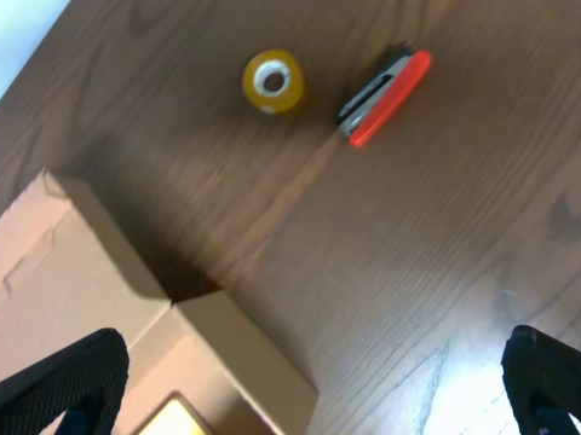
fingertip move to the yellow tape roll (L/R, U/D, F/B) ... Left: 3.8 centimetres / up: 2.5 centimetres / forward: 33.4 centimetres.
